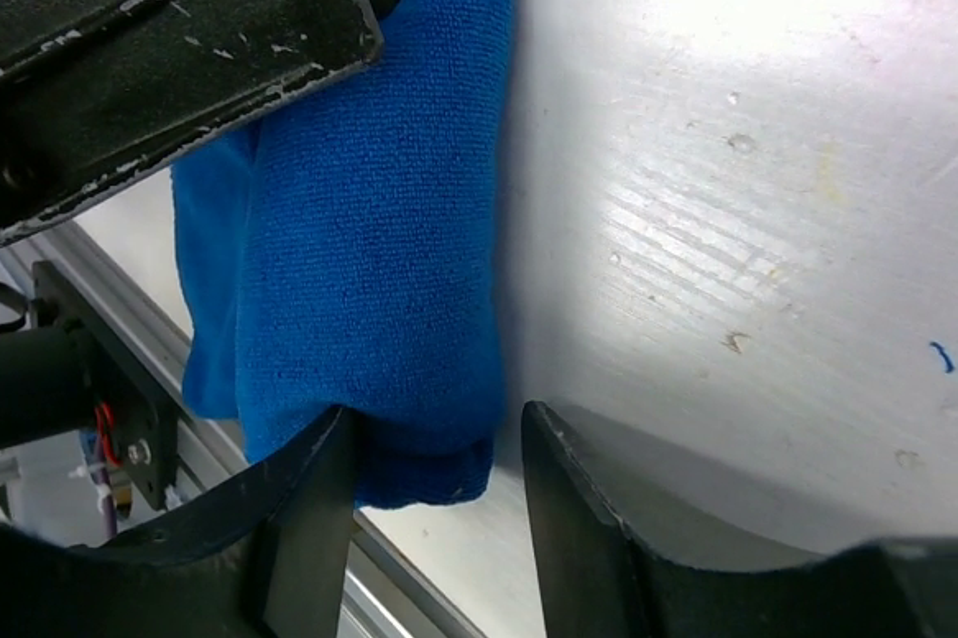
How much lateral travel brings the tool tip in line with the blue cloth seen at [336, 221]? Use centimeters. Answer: 2 centimeters left, more or less.
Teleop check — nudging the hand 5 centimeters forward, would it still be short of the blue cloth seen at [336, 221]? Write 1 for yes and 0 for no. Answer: 0
